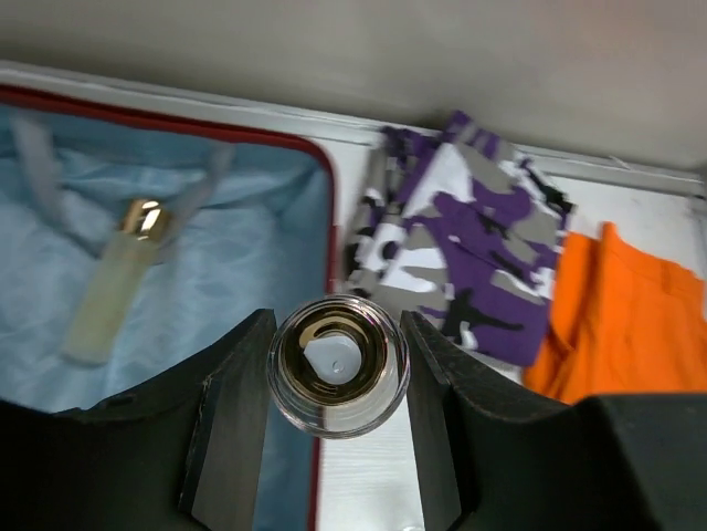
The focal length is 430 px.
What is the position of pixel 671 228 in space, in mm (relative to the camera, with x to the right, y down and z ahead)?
(504, -69, 686)

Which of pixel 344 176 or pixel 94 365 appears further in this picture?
pixel 344 176

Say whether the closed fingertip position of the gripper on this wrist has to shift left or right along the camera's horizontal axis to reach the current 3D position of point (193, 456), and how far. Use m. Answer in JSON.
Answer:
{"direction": "left", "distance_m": 0.021}

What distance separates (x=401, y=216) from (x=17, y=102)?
39.1 cm

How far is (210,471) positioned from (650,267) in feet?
2.298

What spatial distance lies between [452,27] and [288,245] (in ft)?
0.931

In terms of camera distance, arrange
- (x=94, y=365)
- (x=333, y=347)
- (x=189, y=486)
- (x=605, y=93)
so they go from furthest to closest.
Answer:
(x=605, y=93) → (x=94, y=365) → (x=333, y=347) → (x=189, y=486)

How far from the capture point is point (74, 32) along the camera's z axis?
41.6cm

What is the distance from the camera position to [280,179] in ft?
1.513

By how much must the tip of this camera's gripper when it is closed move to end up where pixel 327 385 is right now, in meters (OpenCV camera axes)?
(-0.003, 0.018, -0.019)

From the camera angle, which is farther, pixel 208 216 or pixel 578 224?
pixel 578 224

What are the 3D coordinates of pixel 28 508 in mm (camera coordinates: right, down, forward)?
(-31, 22, 41)

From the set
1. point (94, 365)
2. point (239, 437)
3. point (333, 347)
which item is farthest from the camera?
point (94, 365)

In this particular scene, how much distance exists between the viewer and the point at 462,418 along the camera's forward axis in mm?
65

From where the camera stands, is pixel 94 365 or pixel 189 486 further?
pixel 94 365

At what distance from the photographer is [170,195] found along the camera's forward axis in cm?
45.3

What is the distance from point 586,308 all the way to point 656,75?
0.296 metres

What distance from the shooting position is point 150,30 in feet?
1.367

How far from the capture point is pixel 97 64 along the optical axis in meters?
0.461

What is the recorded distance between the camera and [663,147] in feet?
2.234

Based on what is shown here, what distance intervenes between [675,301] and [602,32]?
1.261 feet

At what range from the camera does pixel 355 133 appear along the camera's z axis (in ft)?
1.899

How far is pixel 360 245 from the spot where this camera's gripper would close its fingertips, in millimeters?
358

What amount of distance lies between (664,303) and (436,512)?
26.24 inches

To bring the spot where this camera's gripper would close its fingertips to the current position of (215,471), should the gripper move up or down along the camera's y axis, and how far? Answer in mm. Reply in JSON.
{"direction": "down", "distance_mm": 21}

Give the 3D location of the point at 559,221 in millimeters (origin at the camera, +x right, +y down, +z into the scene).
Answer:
(277, -68, 588)

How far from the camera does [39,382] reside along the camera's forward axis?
41.1cm
